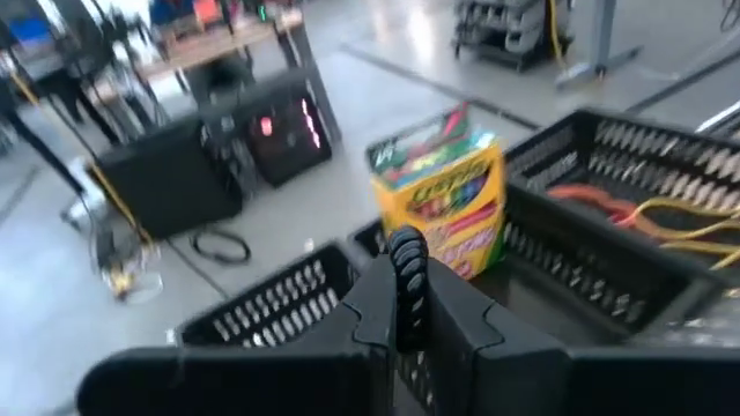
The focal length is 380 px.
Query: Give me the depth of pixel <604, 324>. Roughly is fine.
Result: Roughly 21 cm
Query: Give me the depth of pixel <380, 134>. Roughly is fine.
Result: Roughly 267 cm
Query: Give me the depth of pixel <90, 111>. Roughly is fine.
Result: Roughly 233 cm
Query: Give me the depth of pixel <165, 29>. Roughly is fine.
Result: Roughly 230 cm
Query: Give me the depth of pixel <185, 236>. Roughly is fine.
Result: Roughly 221 cm
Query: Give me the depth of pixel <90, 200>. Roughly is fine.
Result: Roughly 278 cm
